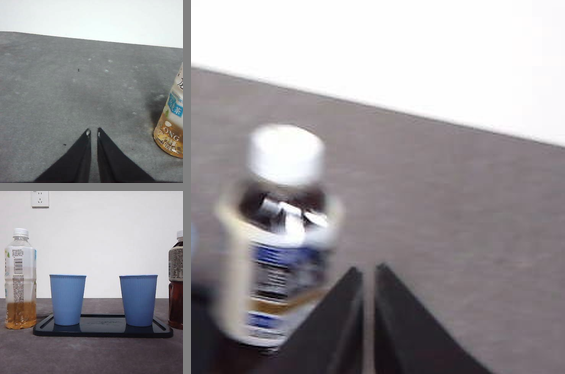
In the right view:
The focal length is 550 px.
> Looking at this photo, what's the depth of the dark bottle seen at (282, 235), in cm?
About 26.4cm.
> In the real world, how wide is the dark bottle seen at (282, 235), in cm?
About 5.7cm.
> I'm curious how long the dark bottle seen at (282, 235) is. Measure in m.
About 0.118m.
